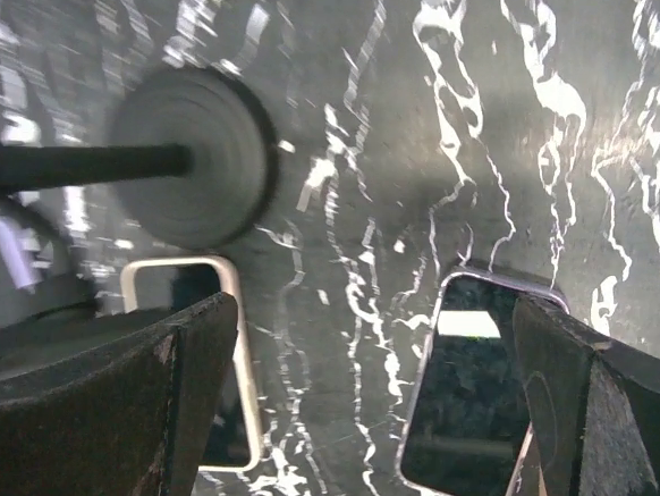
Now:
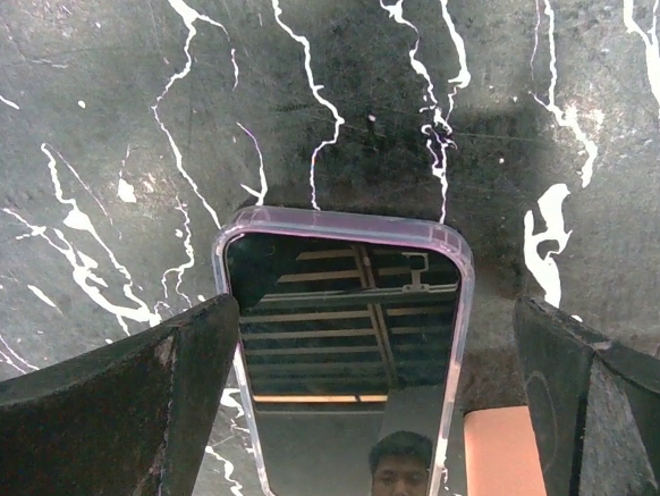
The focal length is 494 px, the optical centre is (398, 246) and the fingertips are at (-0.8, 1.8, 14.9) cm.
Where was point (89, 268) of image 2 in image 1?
[358, 284]
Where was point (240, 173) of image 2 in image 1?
[460, 246]
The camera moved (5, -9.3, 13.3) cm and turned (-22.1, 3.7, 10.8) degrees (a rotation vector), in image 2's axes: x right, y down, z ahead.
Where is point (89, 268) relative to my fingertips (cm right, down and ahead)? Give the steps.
Same point in image 1: (358, 284)
Lens distortion: small
With the camera's turn undone = (358, 284) rotated by (22.1, -3.7, -10.8) degrees = (313, 100)
Disparity in x = 313 - 89 = 224 px
Pixels from centre = 313 - 398 = -85 px
Depth = (focal length * move right - pixels from centre * move ahead) / disparity = (494 * 5 - (-85) * 13.3) / 224 = (2470 - (-1130.5)) / 224 = 3600.5 / 224 = 16.1 cm
Right of the camera = (x - centre x) * depth / focal length = (89 - 398) * 16.1 / 494 = -10.1 cm
Down from the camera = (y - centre y) * depth / focal length = (268 - 246) * 16.1 / 494 = 0.7 cm
Offset = (right, down, depth) - fingertips = (-10.1, 0.7, 16.1) - (-0.8, 1.8, 14.9) = (-9.3, -1.1, 1.2) cm
Is that point where the fingertips would close? no
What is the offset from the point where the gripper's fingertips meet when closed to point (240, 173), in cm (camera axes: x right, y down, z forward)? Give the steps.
Same point in image 1: (460, 246)
Lens distortion: small
With the camera's turn undone = (460, 246) rotated by (22.1, -3.7, -10.8) degrees = (411, 37)
Disparity in x = 411 - 240 = 171 px
Pixels from centre = 411 - 398 = 13 px
Depth = (focal length * move right - pixels from centre * move ahead) / disparity = (494 * 5 - 13 * 13.3) / 171 = (2470 - 172.9) / 171 = 2297.1 / 171 = 13.4 cm
Right of the camera = (x - centre x) * depth / focal length = (240 - 398) * 13.4 / 494 = -4.3 cm
Down from the camera = (y - centre y) * depth / focal length = (173 - 246) * 13.4 / 494 = -2.0 cm
Offset = (right, down, depth) - fingertips = (-4.3, -2.0, 13.4) - (-0.8, 1.8, 14.9) = (-3.5, -3.8, -1.5) cm
Is that point where the fingertips would close? no
